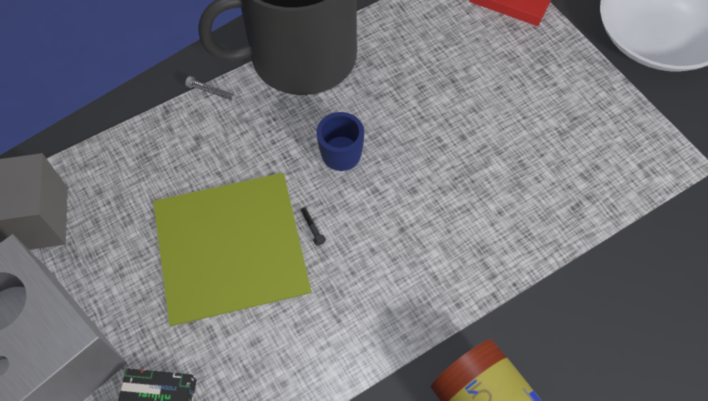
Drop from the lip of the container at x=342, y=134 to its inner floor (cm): 2.6
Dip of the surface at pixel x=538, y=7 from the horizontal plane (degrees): 0
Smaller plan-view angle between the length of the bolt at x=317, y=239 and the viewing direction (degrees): 25
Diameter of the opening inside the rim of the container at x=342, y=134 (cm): 2.8
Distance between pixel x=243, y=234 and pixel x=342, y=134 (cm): 11.1
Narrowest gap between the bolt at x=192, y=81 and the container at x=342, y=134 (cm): 8.5
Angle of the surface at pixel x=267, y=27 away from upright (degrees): 0
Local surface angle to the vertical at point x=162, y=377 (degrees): 89
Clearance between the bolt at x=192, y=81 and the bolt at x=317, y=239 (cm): 11.6
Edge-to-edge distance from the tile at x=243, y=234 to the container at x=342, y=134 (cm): 3.2
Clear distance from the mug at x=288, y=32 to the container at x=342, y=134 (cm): 4.4
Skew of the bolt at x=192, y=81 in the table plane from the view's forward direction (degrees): 66
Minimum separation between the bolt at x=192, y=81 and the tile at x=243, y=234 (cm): 7.5
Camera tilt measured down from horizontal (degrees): 62
